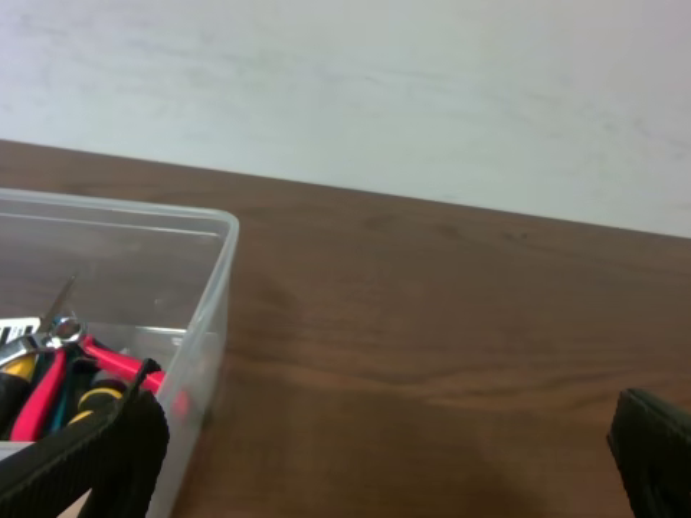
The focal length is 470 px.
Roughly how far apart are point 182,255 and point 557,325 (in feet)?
1.042

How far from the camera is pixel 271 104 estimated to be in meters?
0.563

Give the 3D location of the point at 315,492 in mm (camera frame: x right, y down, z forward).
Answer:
(-16, 129, 259)

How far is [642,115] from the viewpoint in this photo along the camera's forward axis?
1.713 feet

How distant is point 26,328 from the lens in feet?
0.952

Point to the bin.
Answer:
(195,367)

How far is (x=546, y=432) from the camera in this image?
0.304 metres

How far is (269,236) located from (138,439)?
41.1 cm

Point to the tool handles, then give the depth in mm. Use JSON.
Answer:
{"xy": [41, 397], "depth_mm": 250}

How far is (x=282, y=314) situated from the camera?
0.389 metres

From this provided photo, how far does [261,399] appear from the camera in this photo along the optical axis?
0.312 meters

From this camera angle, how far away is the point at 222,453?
0.906 ft

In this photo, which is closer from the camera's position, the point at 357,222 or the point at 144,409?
the point at 144,409

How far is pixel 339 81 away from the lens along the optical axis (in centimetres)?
54.0

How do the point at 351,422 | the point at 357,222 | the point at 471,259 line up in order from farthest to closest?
the point at 357,222 → the point at 471,259 → the point at 351,422

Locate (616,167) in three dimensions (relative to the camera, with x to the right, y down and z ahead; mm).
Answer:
(342, -115, 559)

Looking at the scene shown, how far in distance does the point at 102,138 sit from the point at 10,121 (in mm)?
112

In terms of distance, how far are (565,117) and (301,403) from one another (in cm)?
45.0

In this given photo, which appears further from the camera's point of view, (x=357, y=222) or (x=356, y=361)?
(x=357, y=222)
